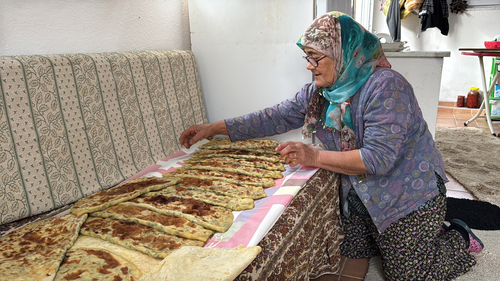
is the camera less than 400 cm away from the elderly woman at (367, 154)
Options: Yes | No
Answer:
Yes
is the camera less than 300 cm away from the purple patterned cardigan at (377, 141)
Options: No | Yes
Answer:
Yes
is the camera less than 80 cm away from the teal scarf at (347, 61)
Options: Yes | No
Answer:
No
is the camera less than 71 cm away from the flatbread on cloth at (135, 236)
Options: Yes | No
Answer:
No
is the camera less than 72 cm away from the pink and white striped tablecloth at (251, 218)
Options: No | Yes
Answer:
No
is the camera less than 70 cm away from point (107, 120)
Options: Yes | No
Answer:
No
